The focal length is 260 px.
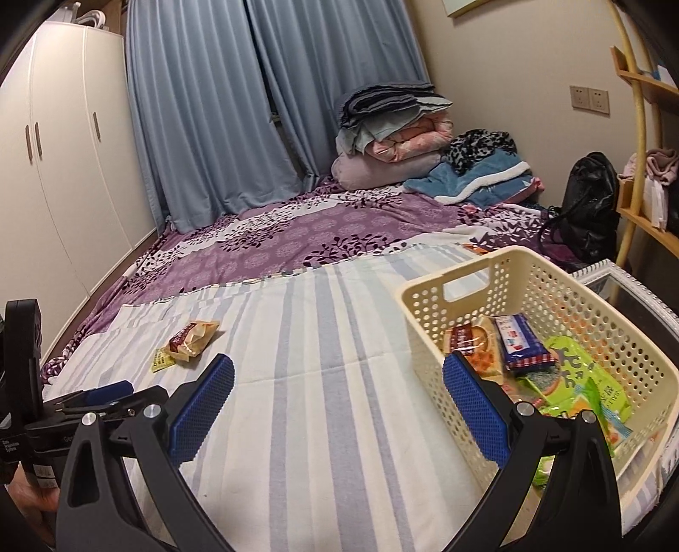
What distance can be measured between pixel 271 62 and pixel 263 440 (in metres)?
1.583

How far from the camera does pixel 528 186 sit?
81.1cm

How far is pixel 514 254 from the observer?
0.270 metres

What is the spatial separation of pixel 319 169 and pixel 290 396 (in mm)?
1401

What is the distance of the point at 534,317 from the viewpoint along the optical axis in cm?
26.4

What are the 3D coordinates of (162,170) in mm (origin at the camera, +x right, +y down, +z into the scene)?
(-1048, -652, 1191)

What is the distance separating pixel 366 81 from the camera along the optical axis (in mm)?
1267

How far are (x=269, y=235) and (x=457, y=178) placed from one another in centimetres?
82.7

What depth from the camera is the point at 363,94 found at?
3.152ft

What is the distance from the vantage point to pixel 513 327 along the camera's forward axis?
0.805 ft

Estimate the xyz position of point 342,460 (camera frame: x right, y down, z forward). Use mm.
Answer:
(4, 174, 209)

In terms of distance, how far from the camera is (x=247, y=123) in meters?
1.190

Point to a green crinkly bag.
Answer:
(583, 374)

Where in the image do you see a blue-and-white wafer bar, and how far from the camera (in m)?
[522, 343], 0.214 m

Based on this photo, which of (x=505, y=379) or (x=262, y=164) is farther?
(x=262, y=164)

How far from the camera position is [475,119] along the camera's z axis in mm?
1045

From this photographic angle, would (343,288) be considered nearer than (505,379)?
No

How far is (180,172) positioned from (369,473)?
5.359 ft

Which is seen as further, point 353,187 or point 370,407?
point 353,187
